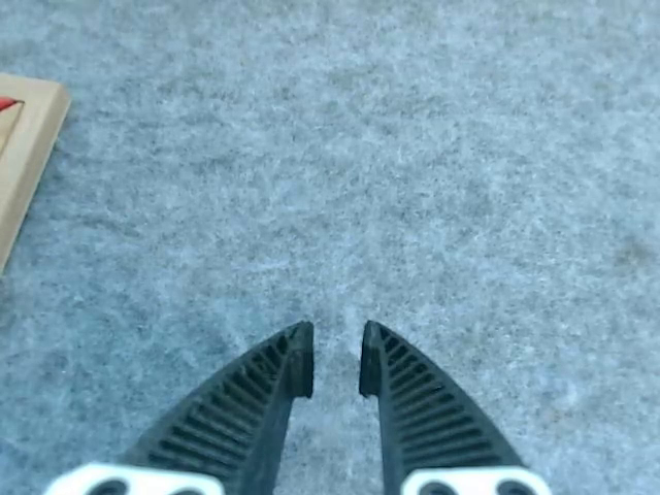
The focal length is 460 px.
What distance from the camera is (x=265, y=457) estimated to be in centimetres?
8.6

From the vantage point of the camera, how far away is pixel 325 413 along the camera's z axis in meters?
0.148

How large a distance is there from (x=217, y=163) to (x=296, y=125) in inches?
1.32

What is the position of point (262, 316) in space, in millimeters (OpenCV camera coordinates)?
(-27, 23, 157)

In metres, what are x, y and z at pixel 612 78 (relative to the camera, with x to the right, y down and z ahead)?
(0.113, -0.071, 0.194)

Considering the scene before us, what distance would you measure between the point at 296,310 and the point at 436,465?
0.278 feet

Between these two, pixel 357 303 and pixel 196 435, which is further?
pixel 357 303

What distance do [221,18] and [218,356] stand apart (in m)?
0.137

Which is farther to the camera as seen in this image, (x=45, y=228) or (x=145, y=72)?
(x=145, y=72)

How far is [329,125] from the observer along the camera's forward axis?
7.10 inches

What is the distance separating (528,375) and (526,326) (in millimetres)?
16

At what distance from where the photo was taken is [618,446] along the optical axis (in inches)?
5.84

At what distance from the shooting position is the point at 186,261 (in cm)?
16.1

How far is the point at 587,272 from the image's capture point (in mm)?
166

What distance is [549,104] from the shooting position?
0.189m

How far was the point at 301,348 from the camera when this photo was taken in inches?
4.33

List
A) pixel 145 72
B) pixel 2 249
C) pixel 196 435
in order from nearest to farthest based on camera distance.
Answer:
pixel 196 435, pixel 2 249, pixel 145 72

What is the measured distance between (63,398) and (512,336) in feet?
0.481

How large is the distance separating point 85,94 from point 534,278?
18.2 centimetres

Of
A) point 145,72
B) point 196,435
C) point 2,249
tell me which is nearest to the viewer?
point 196,435

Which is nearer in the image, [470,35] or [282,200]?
[282,200]

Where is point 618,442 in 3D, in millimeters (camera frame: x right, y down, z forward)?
(88, 62, 149)

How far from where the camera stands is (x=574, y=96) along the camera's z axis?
7.50 inches
